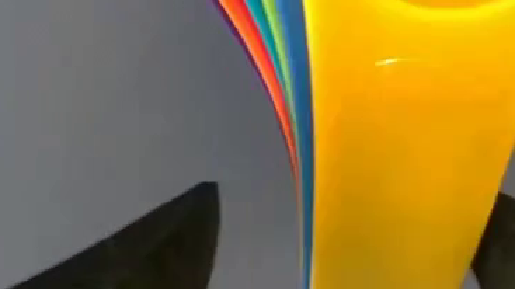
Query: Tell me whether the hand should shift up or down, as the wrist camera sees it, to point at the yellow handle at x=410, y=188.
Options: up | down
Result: up
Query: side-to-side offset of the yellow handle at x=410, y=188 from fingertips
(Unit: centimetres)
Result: right by 0.9 centimeters
